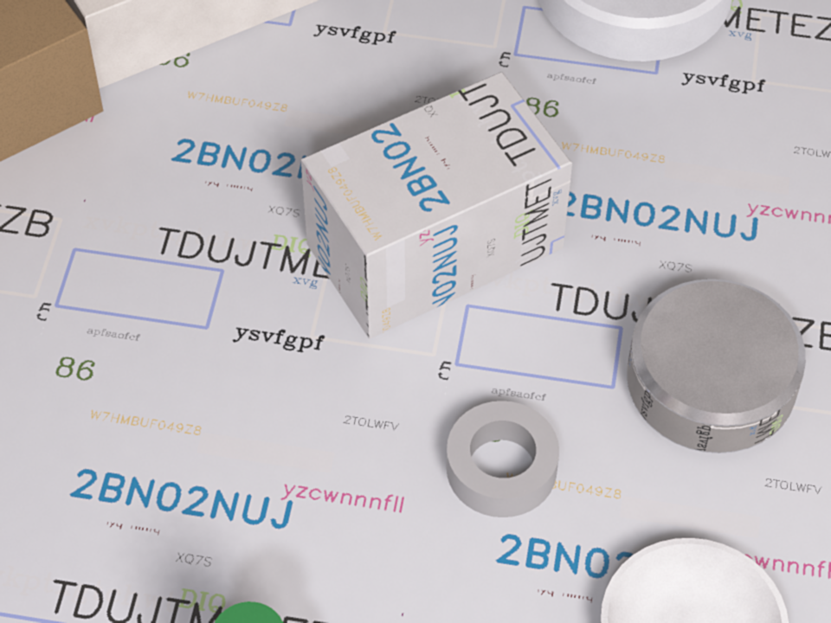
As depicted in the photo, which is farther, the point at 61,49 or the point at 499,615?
the point at 61,49

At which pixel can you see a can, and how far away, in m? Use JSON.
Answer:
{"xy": [715, 365], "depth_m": 0.980}

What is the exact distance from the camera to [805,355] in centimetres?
98.8

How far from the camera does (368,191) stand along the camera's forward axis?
3.243ft

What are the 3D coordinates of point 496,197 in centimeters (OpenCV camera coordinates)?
(4.0, -5.6, 98.8)

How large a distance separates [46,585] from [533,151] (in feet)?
1.038

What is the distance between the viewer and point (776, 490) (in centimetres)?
98.1

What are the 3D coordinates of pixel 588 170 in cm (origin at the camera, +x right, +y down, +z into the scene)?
(9.3, -7.6, 109.0)

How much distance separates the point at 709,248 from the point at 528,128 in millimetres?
125

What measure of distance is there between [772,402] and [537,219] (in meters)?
0.152

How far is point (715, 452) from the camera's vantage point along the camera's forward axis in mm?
987

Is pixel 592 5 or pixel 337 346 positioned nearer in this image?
pixel 337 346

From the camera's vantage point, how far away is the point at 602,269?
1.054 meters

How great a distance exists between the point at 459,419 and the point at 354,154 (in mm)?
141

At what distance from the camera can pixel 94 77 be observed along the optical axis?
1.086 metres

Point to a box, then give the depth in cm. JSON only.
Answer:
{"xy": [435, 203], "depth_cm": 98.4}

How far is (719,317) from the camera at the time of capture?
995mm

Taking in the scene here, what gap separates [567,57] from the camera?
3.720ft

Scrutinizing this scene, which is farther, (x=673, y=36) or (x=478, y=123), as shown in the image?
(x=673, y=36)
